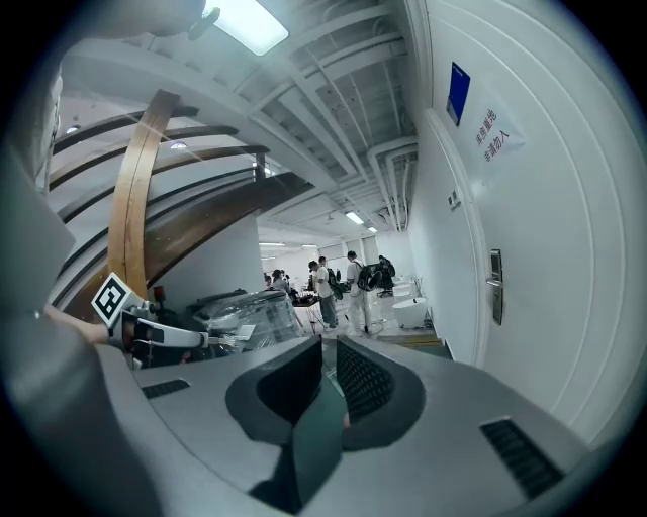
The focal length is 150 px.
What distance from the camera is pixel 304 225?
13.374 feet

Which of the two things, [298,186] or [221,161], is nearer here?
[298,186]

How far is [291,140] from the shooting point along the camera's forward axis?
124.5cm

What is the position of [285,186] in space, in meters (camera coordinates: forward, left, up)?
(1.474, 0.435, 0.784)

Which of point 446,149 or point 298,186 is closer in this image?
point 446,149

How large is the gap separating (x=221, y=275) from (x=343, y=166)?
2171mm

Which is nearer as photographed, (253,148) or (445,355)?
(253,148)

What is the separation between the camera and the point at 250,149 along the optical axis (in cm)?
101.1

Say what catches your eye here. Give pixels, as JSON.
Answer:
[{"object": "lock", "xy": [496, 286]}]

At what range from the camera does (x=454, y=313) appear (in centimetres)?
115.7

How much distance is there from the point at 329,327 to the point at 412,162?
11.546 ft

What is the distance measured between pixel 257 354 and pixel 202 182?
284.7 cm

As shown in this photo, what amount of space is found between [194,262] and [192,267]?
0.241 feet

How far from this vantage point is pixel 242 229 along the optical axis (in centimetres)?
240.3

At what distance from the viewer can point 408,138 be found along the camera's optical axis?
1.117 m

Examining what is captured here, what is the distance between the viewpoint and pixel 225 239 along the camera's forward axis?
208.6 cm

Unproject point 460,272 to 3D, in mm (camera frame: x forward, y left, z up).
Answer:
(943, -1012, -84)

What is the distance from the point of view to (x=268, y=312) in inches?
39.49
